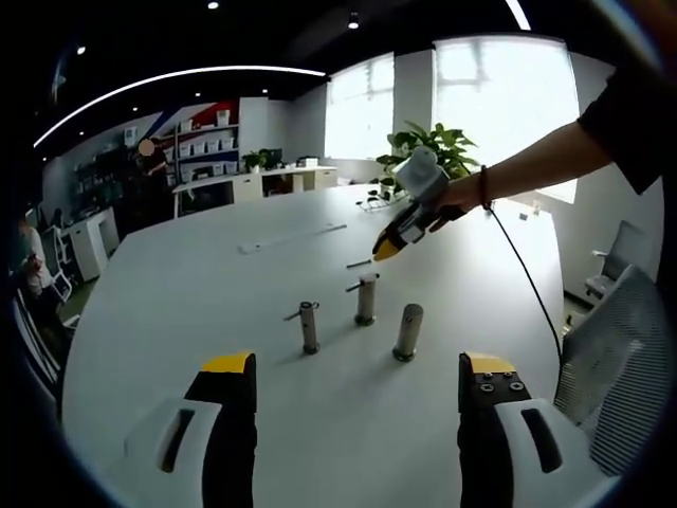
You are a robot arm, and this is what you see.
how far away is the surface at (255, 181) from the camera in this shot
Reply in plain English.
Estimated at 2.72 m.
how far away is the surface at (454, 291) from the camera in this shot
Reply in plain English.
Estimated at 0.34 m.
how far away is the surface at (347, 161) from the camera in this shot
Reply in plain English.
Estimated at 3.90 m.
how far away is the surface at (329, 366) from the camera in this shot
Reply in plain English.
Estimated at 0.21 m.
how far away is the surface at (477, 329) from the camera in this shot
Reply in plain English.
Estimated at 0.26 m.
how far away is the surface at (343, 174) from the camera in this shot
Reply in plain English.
Estimated at 4.09 m.
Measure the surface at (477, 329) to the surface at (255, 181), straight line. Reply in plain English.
Straight line: 3.09 m.
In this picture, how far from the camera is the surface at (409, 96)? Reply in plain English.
Maybe 2.40 m.
